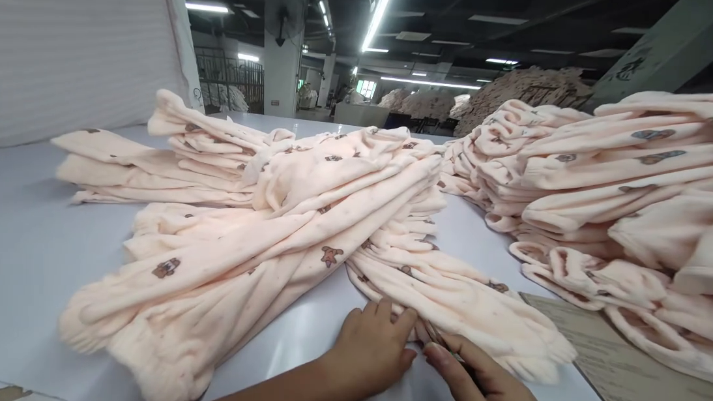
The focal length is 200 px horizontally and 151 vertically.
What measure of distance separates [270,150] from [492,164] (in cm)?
64.3

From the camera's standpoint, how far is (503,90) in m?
3.936

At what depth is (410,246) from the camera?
1.297 ft

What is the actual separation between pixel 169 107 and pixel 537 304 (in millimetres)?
882

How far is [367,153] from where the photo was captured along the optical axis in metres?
0.381

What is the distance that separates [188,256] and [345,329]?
239 millimetres

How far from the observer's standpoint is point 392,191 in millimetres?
372

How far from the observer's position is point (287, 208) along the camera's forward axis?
1.170 feet

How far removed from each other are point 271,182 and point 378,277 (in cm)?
30.8

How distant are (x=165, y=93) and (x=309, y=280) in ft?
1.827

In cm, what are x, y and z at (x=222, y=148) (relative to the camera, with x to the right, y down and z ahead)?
(-29.1, -15.3, 38.6)

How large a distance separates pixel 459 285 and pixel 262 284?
0.277 m

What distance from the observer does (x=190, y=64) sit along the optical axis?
3.932 ft

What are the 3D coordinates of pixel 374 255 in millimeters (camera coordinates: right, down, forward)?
(28, 131, 391)

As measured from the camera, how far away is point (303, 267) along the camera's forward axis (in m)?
0.306

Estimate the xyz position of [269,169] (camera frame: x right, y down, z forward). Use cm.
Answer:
(-18.8, -9.0, 40.8)

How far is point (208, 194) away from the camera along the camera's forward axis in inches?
16.95

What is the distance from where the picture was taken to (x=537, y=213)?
549 mm
